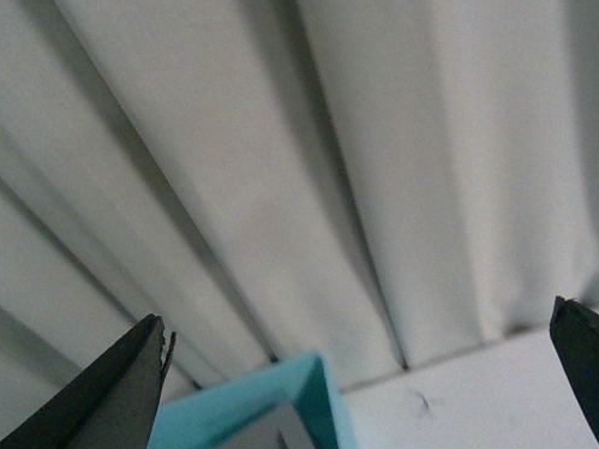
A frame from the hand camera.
**How long would a straight line from the spot at pixel (297, 83) to the spot at pixel (150, 199) be?
(A) 20.0 cm
(B) 12.5 cm**
(B)

**Estimate the true distance between the spot at pixel (579, 228) and the spot at pixel (3, 186).
(A) 72.1 cm
(B) 43.0 cm**
(B)

**farther from camera: the spot at pixel (579, 228) or the spot at pixel (150, 199)?
(A) the spot at pixel (150, 199)
(B) the spot at pixel (579, 228)**
(B)

**What's the distance from my viewpoint to the spot at pixel (123, 259)?
(A) 35.3 cm
(B) 50.8 cm**
(A)

**How far is the spot at pixel (111, 156) located from the spot at pixel (474, 315)?
(A) 73.2 cm
(B) 35.4 cm**
(B)

